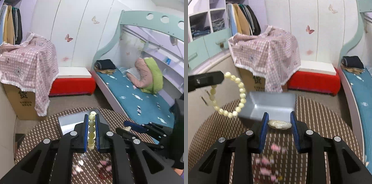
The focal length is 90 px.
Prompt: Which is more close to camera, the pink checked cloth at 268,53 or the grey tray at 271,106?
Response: The grey tray, I think.

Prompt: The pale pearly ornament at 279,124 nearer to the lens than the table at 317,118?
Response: Yes.

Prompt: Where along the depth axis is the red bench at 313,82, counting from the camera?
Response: Its depth is about 119.5 cm.

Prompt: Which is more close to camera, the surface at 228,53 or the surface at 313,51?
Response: Closer: the surface at 228,53

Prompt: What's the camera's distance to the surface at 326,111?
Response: It's roughly 26.7 cm from the lens.

